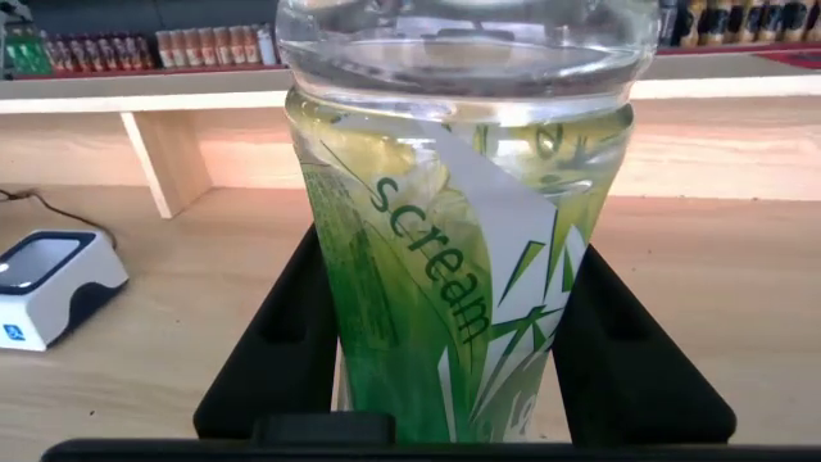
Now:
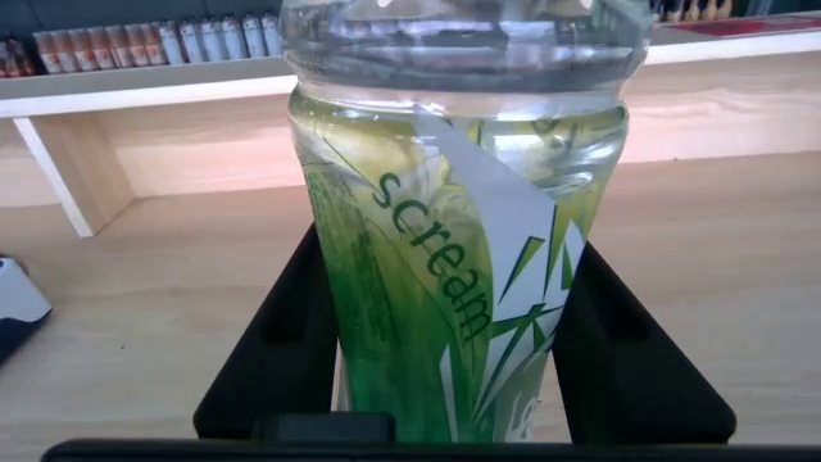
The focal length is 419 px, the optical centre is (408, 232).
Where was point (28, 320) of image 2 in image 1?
[109, 286]
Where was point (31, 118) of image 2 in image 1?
[133, 113]
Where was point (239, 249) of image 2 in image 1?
[289, 245]
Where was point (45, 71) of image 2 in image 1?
[161, 65]
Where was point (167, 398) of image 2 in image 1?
[204, 374]
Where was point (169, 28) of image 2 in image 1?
[266, 30]
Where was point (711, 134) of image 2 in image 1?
[803, 174]
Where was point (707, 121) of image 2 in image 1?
[799, 160]
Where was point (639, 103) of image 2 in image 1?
[719, 135]
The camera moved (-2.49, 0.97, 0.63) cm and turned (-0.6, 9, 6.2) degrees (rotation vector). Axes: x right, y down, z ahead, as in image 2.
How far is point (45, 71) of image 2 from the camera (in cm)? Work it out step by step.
Same point in image 1: (161, 65)
Lens distortion: small
With the camera's turn undone = (161, 65) rotated by (0.6, -9, -6.2) degrees = (41, 74)
Shift in x = 41 - 45 = -4 px, too small to triangulate
Estimated depth ≈ 174.8 cm
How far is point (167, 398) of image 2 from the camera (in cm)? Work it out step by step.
Same point in image 1: (204, 374)
Lens distortion: small
With the camera's turn undone = (204, 374) rotated by (0.6, -9, -6.2) degrees = (135, 409)
Shift in x = 135 - 167 = -32 px
Pixels from centre = 135 - 408 = -273 px
Depth = (focal length · move right - pixels from centre · move ahead) / shift = (419 · (-2.49) - (-273) · 0.63) / (-32) = (-1043.31 - (-171.99)) / (-32) = -871.32 / (-32) = 27.2 cm
